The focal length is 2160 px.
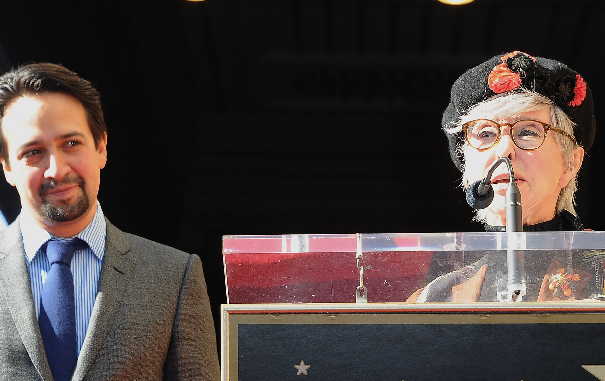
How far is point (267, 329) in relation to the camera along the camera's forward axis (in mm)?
2205

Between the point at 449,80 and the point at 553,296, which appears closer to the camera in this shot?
the point at 553,296

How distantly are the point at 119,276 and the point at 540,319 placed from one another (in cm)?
218

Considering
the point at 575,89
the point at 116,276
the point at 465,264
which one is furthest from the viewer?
the point at 116,276

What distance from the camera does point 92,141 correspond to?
4.43 meters

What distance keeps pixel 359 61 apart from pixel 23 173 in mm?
3189

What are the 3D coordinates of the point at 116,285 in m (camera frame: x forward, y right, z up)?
(4.21, -0.36, -0.19)

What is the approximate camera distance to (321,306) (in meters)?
2.19

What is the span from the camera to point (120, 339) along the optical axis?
4.05m

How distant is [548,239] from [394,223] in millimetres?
5061

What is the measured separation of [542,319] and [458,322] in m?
0.08

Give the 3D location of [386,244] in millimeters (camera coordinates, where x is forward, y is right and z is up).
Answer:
(2277, 89, -57)

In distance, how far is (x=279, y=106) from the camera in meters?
7.27

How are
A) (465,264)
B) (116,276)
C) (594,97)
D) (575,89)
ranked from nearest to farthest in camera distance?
(465,264), (575,89), (116,276), (594,97)

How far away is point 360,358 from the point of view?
218 cm

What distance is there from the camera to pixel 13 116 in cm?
436

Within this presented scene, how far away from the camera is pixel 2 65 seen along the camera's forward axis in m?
7.25

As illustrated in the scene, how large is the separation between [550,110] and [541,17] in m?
3.79

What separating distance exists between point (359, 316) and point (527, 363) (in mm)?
176

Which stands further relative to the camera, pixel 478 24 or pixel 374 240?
pixel 478 24

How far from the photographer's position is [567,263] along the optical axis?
7.31 ft

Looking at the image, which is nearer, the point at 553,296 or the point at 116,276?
the point at 553,296

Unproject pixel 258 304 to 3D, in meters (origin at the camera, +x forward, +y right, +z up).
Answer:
(2.23, -0.05, -0.12)
